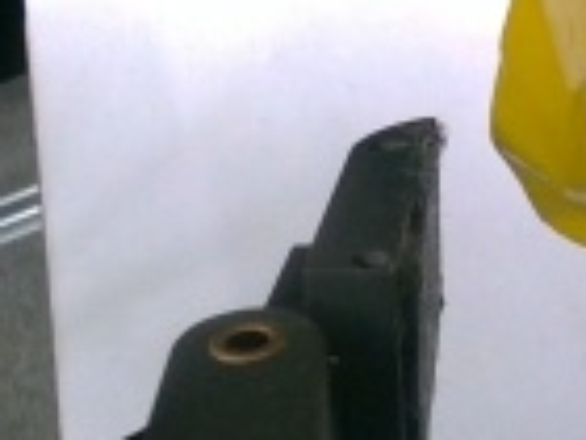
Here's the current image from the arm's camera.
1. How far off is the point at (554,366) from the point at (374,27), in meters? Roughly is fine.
0.13
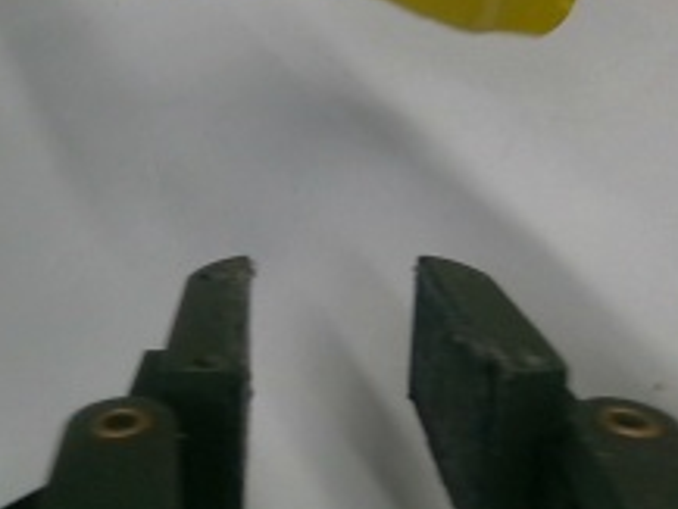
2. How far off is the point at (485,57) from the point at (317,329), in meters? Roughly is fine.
0.09
